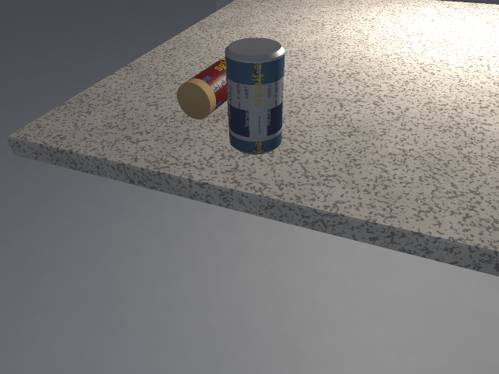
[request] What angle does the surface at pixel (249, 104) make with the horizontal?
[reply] about 90 degrees
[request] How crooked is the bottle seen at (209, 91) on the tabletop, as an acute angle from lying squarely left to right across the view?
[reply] about 63 degrees
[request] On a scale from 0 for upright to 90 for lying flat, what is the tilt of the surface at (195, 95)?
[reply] about 0 degrees
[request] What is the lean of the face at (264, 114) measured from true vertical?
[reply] about 0 degrees
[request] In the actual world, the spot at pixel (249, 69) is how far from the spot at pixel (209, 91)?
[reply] about 13 centimeters
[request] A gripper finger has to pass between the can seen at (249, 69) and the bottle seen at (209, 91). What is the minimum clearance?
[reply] about 5 centimeters
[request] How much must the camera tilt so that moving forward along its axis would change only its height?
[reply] about 52 degrees
